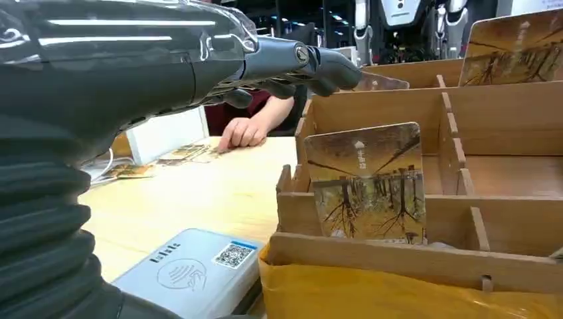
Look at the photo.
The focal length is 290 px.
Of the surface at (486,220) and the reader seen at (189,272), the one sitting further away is the reader seen at (189,272).
